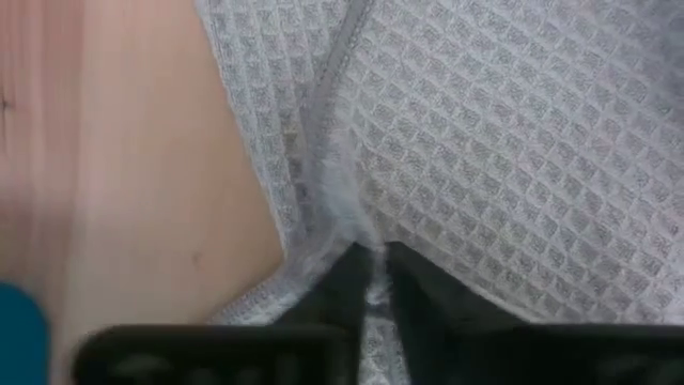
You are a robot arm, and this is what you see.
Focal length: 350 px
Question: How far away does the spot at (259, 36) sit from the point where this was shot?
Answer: ~11 cm

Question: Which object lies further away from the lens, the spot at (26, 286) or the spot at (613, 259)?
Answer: The spot at (26, 286)

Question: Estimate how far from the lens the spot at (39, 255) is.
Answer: ~12 cm

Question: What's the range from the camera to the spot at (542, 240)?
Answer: ~11 cm

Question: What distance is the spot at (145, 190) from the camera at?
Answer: ~12 cm

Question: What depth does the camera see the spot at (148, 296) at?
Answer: ~13 cm

